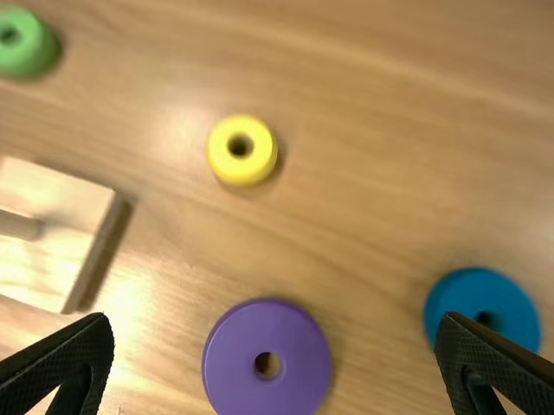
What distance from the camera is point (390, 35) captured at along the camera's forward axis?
0.879ft

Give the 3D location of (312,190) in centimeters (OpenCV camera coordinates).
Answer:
(2.9, -1.3, 23.8)

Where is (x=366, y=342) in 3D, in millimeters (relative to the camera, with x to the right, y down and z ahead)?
(61, 86, 214)

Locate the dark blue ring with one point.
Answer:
[473,298]

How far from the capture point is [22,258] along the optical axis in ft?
0.69

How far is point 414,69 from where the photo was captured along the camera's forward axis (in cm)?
26.0

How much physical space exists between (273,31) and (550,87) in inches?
8.60

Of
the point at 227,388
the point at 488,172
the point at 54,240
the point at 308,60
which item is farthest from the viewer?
the point at 308,60

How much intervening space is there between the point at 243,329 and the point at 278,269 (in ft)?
0.15

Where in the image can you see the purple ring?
(267, 334)

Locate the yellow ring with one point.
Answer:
(241,175)

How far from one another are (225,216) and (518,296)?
0.19 meters

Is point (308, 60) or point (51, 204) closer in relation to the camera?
point (51, 204)

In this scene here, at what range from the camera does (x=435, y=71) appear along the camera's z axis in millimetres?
260

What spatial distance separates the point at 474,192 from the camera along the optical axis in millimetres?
236

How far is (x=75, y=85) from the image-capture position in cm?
26.2

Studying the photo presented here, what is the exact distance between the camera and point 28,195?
22.0 centimetres

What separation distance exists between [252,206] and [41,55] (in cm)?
20.0

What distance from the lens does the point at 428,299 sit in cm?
21.2

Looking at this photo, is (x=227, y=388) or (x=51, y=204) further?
(x=51, y=204)
